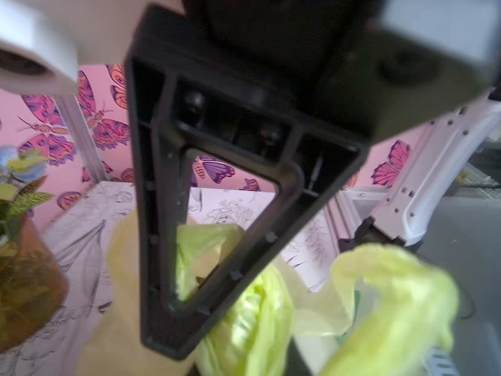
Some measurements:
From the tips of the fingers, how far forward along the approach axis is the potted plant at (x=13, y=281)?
153 millimetres.
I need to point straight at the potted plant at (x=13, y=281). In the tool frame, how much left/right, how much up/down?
Left: 348 millimetres / down: 170 millimetres.
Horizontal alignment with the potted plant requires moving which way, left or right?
Left.
